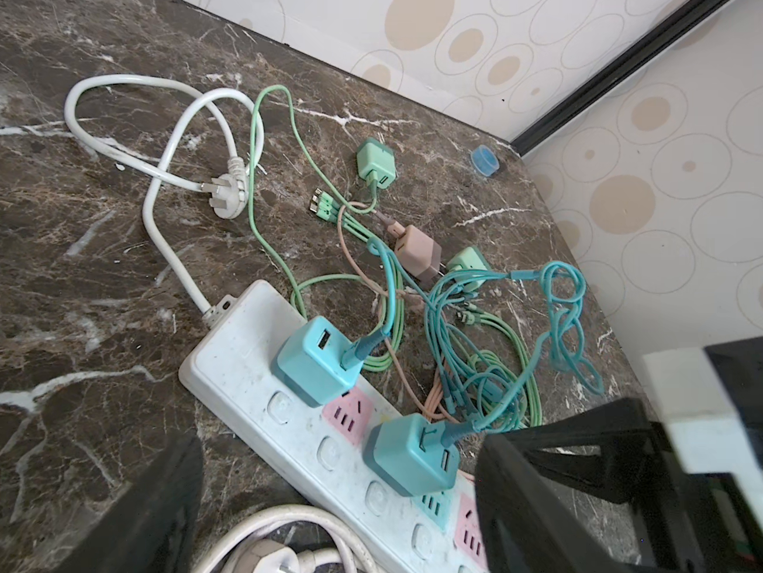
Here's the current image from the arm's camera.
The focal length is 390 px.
The sideways correction needed to align the end effector with the teal socket at 375,156 is 0.049 m to the right.
The axial distance from the jaws to the white power strip at 305,444 is 0.101 m.
The forward distance from the fingertips along the gripper's axis to the teal socket at 375,156 is 0.374 m.
Measured left/right from the fingertips, the white power strip at 305,444 sits 0.017 m to the left.
